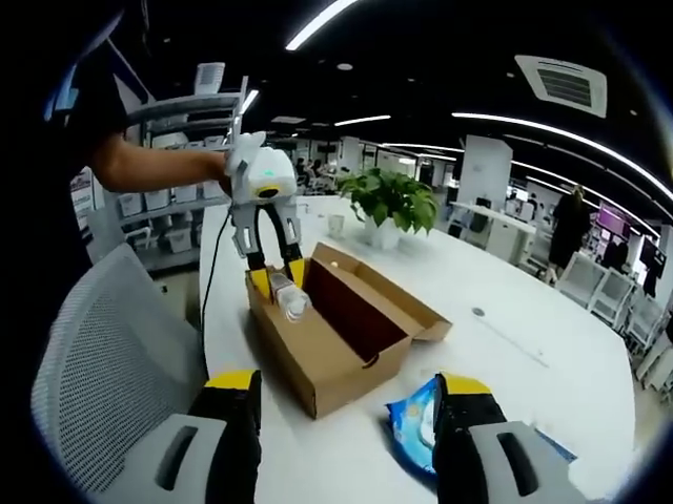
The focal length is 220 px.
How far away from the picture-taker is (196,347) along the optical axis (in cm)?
31.5

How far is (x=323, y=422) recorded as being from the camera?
0.798ft

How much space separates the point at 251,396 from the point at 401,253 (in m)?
0.778

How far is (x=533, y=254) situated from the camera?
2181mm

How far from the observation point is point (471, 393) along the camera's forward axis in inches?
2.85

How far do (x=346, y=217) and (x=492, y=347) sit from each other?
1.014 metres

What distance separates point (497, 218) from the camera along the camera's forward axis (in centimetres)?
251.9

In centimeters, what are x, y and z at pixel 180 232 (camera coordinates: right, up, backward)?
(-188.4, 42.5, -198.4)

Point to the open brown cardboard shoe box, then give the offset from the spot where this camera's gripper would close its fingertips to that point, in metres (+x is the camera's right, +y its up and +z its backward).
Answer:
(330, 332), offset (-0.041, -0.062, -0.278)

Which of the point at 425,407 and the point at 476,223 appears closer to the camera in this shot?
the point at 425,407

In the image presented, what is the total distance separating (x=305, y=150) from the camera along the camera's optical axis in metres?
5.809

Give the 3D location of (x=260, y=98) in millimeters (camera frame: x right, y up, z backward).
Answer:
(-1846, 3679, -3431)

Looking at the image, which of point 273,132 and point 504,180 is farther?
point 273,132

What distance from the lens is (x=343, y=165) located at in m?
5.846

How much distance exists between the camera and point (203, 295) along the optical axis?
456 millimetres

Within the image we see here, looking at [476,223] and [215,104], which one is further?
[476,223]

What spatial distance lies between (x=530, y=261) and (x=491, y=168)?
131.29 inches

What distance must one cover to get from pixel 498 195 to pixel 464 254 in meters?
5.024
